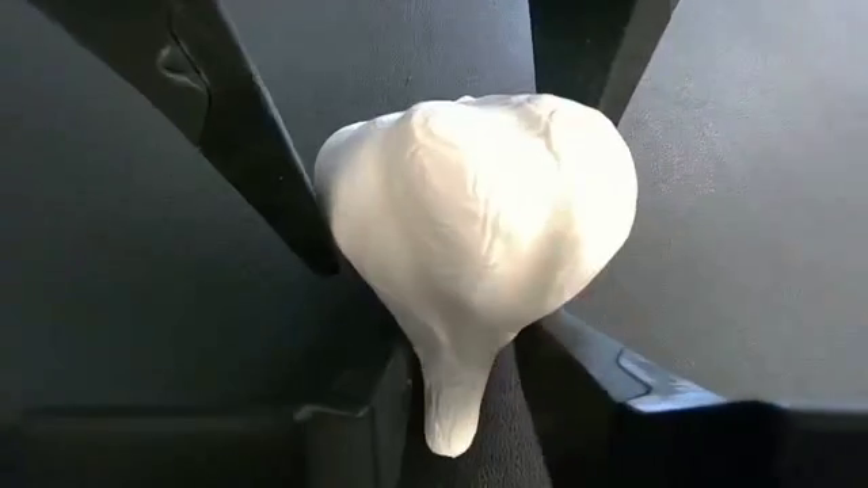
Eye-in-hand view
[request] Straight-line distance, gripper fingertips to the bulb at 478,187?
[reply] 4.9 cm
